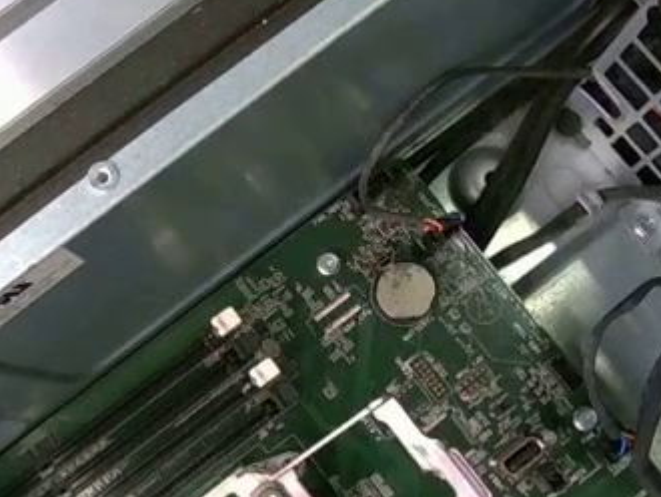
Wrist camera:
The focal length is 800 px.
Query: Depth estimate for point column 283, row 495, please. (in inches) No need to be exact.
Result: That's 10 in.
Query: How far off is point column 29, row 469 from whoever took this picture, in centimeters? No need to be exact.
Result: It's about 26 cm away.
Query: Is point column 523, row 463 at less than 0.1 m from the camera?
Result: No.
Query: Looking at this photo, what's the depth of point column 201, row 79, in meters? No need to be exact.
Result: Looks like 0.13 m.
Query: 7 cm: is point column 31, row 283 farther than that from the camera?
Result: Yes.
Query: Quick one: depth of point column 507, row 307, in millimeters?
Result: About 275 mm from the camera.
